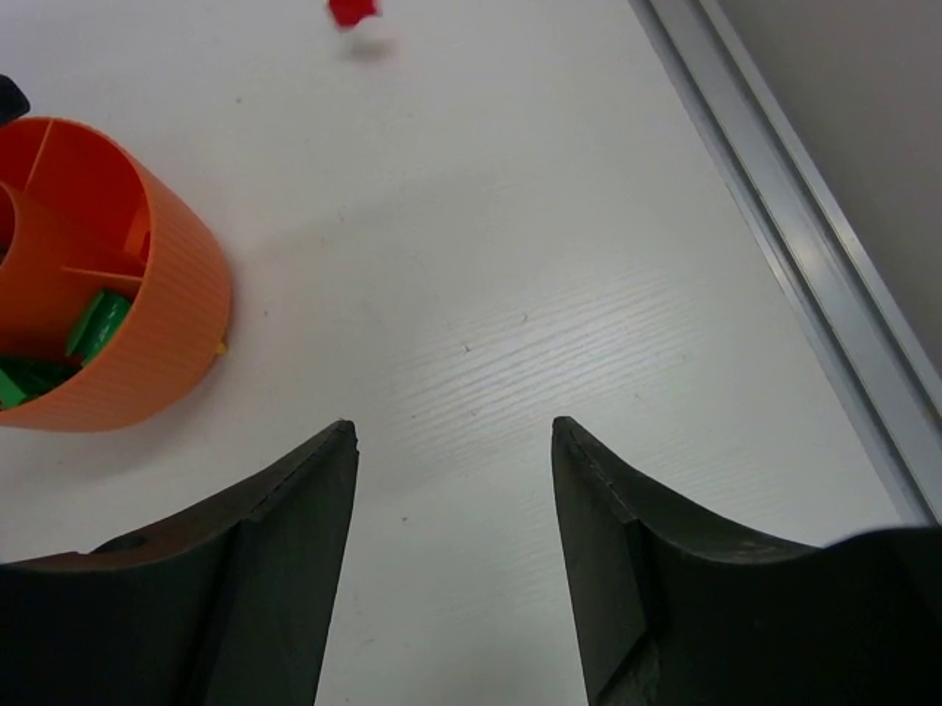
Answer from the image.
Does aligning the hand with the orange divided bowl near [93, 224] involve moving right? (yes/no) No
